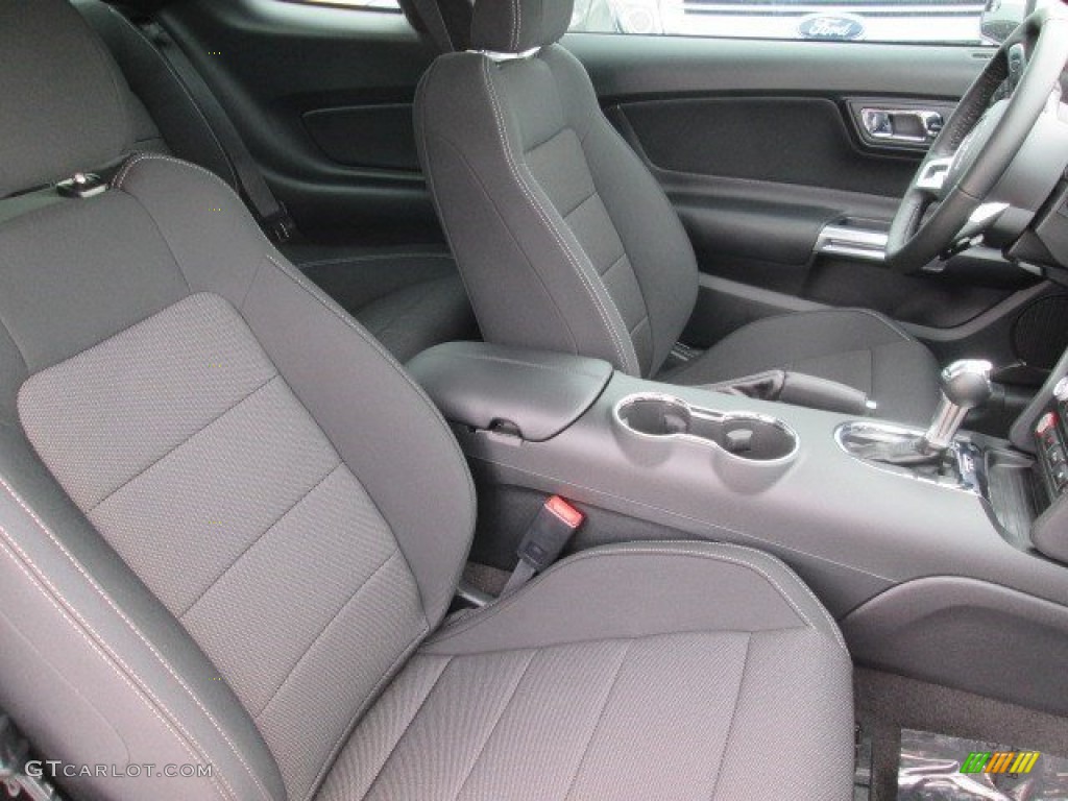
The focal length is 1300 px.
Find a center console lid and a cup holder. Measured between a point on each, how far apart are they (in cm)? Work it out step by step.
Center console lid: at (509, 387), depth ≈ 145.5 cm
Cup holder: at (707, 429), depth ≈ 139.9 cm
Gap across the image ≈ 21.8 cm
Depth gap = 145.5 - 139.9 = 5.6 cm
Total distance = √(gap across the image² + depth gap²) = √(21.8² + 5.6²) = 22.5 cm
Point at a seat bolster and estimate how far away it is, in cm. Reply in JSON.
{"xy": [317, 353], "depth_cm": 128.3}
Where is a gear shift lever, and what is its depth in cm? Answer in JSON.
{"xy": [940, 430], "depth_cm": 133.0}
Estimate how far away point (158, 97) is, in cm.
191.0
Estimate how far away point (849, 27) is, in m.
1.912
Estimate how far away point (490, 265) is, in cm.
152.8
